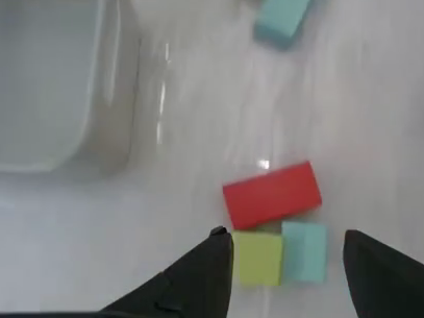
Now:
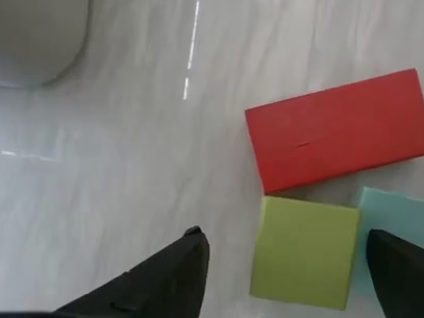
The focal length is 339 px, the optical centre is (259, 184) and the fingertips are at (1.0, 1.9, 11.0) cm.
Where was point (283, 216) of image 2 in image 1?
[244, 241]
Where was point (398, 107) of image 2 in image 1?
[301, 182]
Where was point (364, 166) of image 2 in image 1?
[285, 213]
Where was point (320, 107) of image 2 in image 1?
[261, 183]
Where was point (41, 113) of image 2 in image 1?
[107, 189]
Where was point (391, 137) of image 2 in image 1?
[298, 197]
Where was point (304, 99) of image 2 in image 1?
[253, 179]
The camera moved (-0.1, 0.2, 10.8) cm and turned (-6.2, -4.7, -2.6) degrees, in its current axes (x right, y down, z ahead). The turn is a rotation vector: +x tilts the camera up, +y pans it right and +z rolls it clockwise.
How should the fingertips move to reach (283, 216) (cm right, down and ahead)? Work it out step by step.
Same point in image 1: (244, 241)
Lens distortion: small, but the parallax is too slight for a reliable depth
Estimated depth ≈ 10.1 cm
Right of the camera = (x - centre x) · depth / focal length = (283 - 259) · 10.1 / 339 = 0.7 cm
Down from the camera = (y - centre y) · depth / focal length = (216 - 184) · 10.1 / 339 = 1.0 cm
Offset = (right, down, depth) - fingertips = (0.7, 1.0, 10.1) - (1.0, 1.9, 11.0) = (-0.3, -0.9, -0.9) cm
Would the fingertips close on that exact spot? maybe
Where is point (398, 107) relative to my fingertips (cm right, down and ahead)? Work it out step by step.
Same point in image 1: (301, 182)
Lens distortion: small
Without the rotation = (301, 182) rotated by (6.2, 4.7, 2.6) degrees = (331, 147)
Parallax in x = 331 - 398 = -67 px
Pixels from centre = 331 - 259 = 72 px
Depth = (focal length · move right - pixels from centre · move ahead) / parallax = (339 · (-0.1) - 72 · 10.8) / (-67) = (-33.9 - 777.6) / (-67) = -811.5 / (-67) = 12.1 cm
Right of the camera = (x - centre x) · depth / focal length = (398 - 259) · 12.1 / 339 = 5.0 cm
Down from the camera = (y - centre y) · depth / focal length = (107 - 184) · 12.1 / 339 = -2.7 cm
Offset = (right, down, depth) - fingertips = (5.0, -2.7, 12.1) - (1.0, 1.9, 11.0) = (4.0, -4.6, 1.1) cm
Would the fingertips close on that exact spot? no
